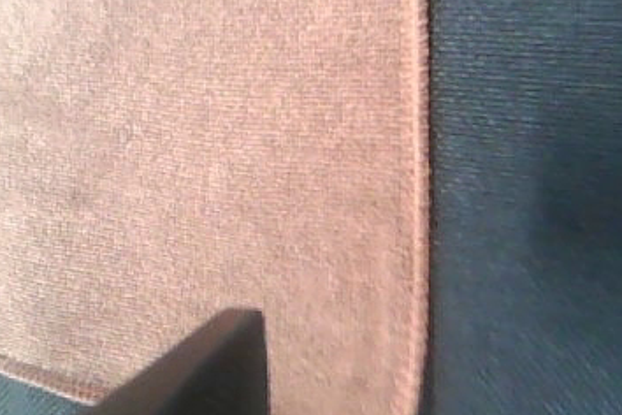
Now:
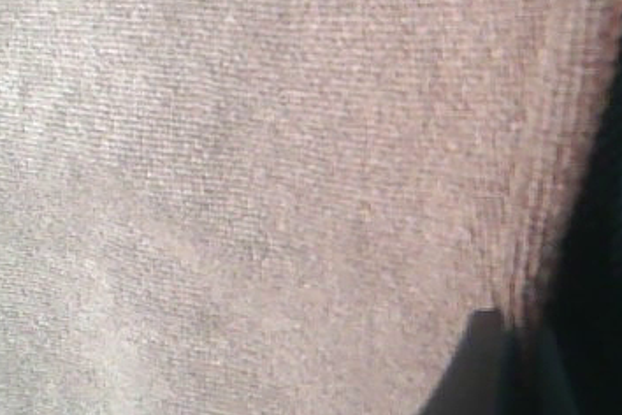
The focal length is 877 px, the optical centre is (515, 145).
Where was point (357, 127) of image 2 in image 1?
[207, 36]
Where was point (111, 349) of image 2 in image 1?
[3, 237]
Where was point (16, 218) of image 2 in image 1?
out of view
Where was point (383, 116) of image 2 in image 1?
[226, 27]
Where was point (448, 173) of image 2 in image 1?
[264, 62]
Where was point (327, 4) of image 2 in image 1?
out of view
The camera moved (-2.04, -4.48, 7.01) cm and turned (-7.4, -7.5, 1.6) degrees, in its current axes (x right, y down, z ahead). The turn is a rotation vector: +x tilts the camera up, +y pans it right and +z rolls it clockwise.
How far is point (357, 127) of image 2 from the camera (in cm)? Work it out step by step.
In image 1: (207, 36)
Lens distortion: small
Without the rotation = (207, 36) rotated by (7.4, 7.5, -1.6) degrees = (321, -68)
Shift in y = -68 - 127 = -195 px
Pixels from centre = -68 - 145 = -213 px
Depth = (focal length * move down - pixels from centre * move ahead) / shift = (877 * (-4.48) - (-213) * 7.01) / (-195) = (-3928.96 - (-1493.13)) / (-195) = -2435.83 / (-195) = 12.5 cm
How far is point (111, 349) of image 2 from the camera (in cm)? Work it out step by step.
In image 1: (3, 237)
Lens distortion: too large to triangulate
Depth by eye ~ 17.8 cm
